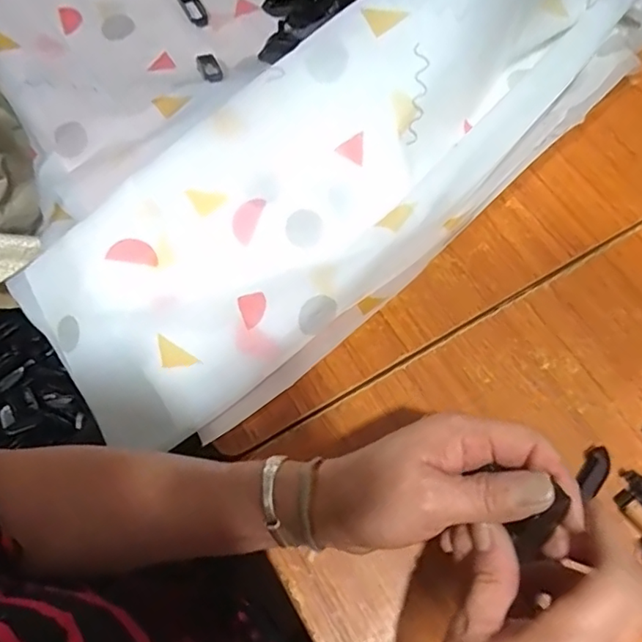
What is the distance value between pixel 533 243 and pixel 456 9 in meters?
0.183

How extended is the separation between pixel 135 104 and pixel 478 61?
11.69 inches

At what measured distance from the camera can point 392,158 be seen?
1.466ft

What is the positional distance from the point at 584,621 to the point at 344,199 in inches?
13.08

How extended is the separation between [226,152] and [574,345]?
302mm

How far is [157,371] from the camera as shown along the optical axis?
1.334 feet

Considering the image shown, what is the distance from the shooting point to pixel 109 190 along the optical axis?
1.526ft

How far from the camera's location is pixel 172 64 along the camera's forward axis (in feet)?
1.801

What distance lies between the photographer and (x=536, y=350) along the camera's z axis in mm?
412

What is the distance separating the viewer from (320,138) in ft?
1.445

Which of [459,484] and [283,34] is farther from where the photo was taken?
[283,34]

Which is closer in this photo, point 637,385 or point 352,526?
point 352,526

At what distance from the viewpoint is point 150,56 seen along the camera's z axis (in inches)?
21.74

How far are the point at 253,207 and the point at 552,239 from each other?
9.48 inches

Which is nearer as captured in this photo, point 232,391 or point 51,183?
point 232,391

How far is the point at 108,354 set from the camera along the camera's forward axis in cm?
41.9

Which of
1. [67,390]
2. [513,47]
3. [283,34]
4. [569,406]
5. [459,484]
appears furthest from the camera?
[67,390]

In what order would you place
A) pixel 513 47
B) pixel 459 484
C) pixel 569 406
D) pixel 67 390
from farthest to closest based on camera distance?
pixel 67 390, pixel 513 47, pixel 569 406, pixel 459 484

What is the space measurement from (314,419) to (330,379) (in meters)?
0.032

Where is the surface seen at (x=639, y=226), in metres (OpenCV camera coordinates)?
(0.255, -0.074, 0.447)

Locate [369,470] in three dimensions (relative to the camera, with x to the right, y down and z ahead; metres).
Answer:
(0.024, 0.074, 0.270)

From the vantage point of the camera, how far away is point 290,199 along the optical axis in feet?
1.472

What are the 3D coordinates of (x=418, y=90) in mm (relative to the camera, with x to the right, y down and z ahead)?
(74, -173, 434)
